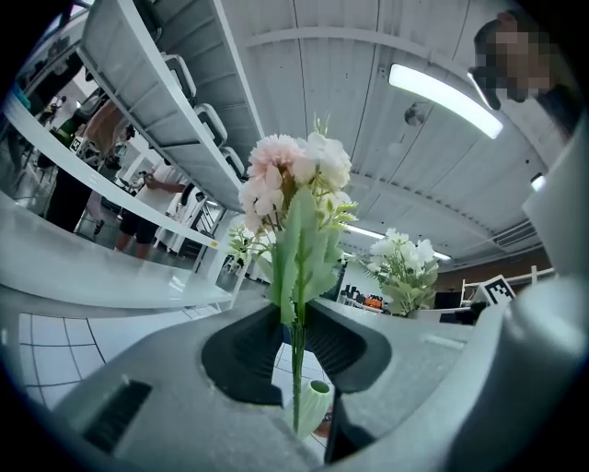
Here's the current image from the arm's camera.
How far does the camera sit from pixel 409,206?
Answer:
90.1 in or so.
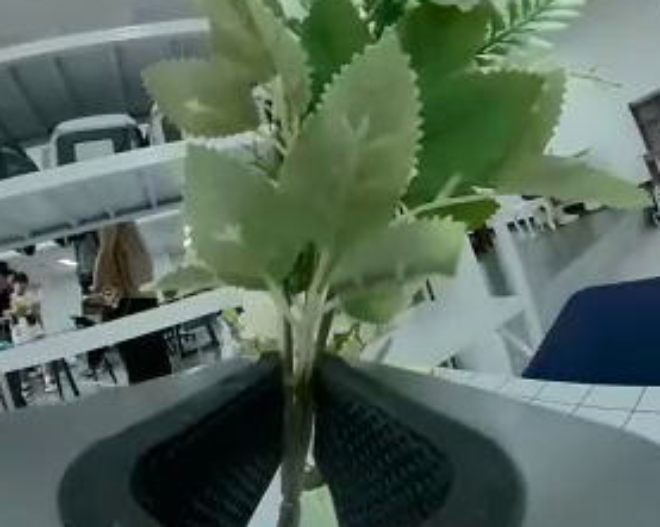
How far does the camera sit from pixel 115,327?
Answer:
32.1 in or so.
